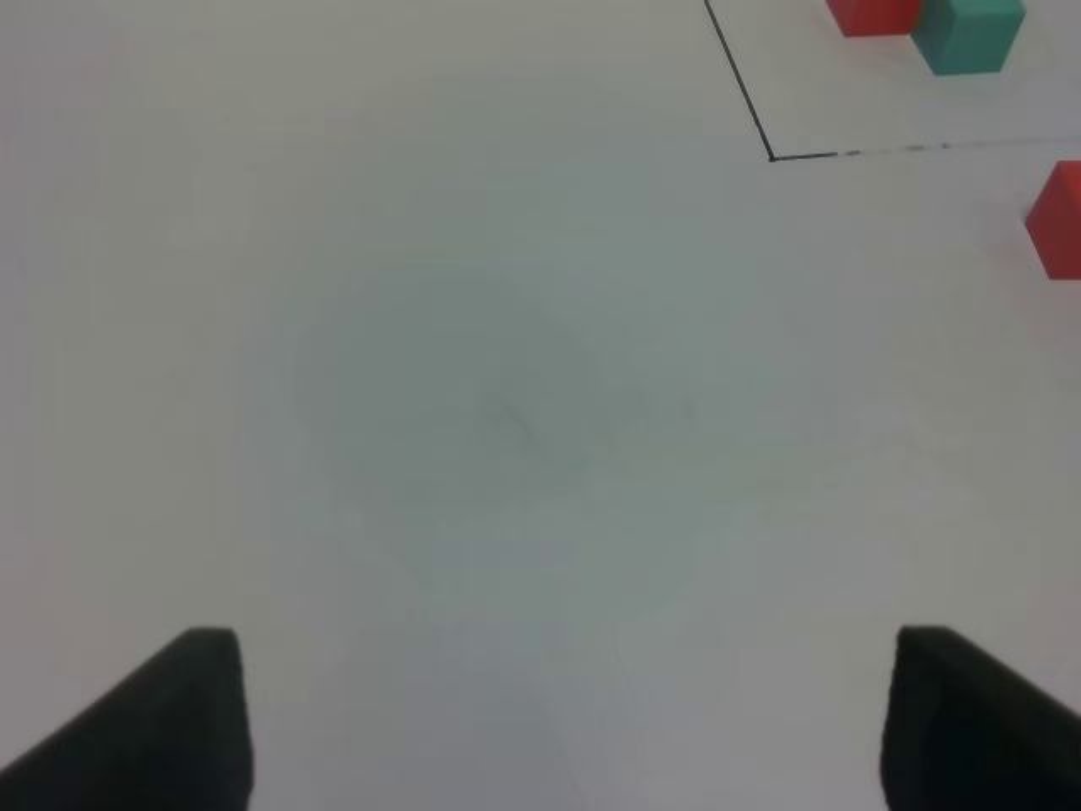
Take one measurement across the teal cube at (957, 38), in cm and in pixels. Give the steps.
Real size ≈ 5.3 cm
Opposite edges: (912, 38), (1014, 38)
Size in the image = 1014 - 912 = 102 px
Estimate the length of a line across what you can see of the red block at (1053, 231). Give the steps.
Real size ≈ 4.9 cm
Opposite edges: (1053, 169), (1053, 277)
Size in the image = 277 - 169 = 108 px
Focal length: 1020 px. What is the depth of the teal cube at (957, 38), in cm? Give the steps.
Distance from the camera = focal length · real size / size in the image = 1020 · 5.3 / 102 = 53.0 cm
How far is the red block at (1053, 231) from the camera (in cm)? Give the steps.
Distance from the camera = focal length · real size / size in the image = 1020 · 4.9 / 108 = 46.3 cm
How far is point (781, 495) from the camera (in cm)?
39.9
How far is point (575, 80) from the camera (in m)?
0.557
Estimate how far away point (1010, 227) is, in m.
0.497
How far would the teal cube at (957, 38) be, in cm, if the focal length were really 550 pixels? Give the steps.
Distance from the camera = focal length · real size / size in the image = 550 · 5.3 / 102 = 28.6 cm
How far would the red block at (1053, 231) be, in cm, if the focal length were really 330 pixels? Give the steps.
Distance from the camera = focal length · real size / size in the image = 330 · 4.9 / 108 = 15.0 cm
